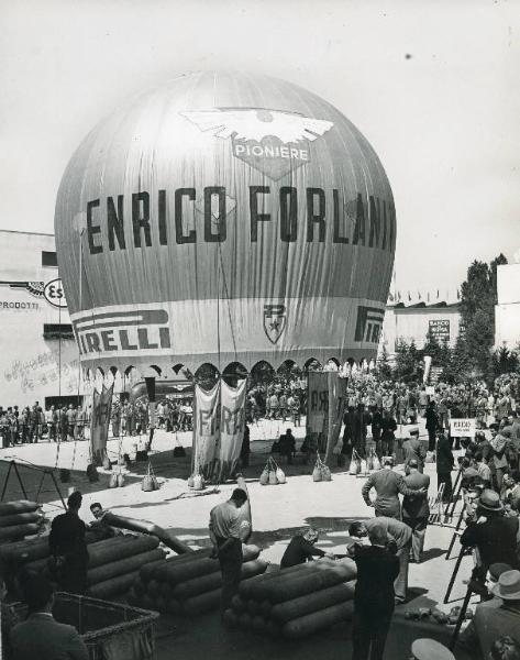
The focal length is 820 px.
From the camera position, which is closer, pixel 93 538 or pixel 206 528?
pixel 93 538

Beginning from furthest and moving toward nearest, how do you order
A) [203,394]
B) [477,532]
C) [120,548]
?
[203,394] → [120,548] → [477,532]

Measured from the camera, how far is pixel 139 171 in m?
25.0

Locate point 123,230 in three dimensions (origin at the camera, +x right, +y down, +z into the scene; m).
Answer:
(-4.19, -3.06, 25.08)

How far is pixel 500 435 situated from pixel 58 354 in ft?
128

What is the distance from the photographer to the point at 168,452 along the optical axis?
3316 centimetres

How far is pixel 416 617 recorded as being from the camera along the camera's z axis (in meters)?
10.8

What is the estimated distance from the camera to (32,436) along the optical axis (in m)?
38.5

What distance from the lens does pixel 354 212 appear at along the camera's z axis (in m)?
25.9

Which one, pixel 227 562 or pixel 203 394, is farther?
pixel 203 394

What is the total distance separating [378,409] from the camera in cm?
3197

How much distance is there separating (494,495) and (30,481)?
18203 mm

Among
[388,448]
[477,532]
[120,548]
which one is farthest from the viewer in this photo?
[388,448]

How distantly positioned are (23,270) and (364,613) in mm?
47176

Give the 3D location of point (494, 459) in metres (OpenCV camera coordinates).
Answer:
(5.16, 2.85, 18.00)

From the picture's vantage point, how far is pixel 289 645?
10.0 meters

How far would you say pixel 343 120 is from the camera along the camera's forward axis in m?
27.6

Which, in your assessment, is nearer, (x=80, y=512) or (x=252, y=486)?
(x=80, y=512)

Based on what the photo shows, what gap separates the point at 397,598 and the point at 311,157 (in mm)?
16508

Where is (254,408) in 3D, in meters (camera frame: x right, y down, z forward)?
(-0.31, 4.48, 46.47)

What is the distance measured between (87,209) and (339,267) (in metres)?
8.27

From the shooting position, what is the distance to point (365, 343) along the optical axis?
27.8m

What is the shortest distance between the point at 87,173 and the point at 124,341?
18.6 feet
